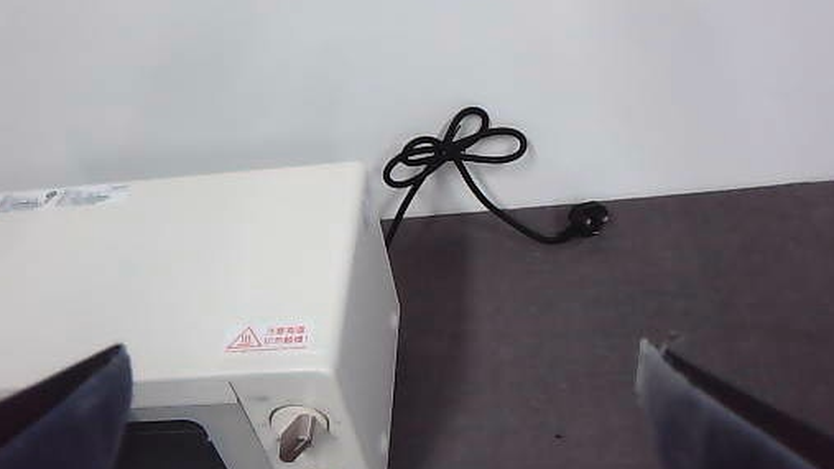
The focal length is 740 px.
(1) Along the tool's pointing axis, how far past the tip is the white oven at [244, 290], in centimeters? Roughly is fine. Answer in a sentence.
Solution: Depth-wise, along the approach, the white oven at [244, 290] lies in front of the fingers by 32 centimeters.
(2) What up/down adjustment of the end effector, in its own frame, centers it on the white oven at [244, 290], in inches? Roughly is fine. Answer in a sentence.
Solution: For the arm to point straight at the white oven at [244, 290], its up/down shift in the tool frame is 6 inches down.
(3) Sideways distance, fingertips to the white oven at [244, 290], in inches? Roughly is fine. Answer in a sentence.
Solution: To be in line with the white oven at [244, 290], the fingertips should slide 4 inches to the left.
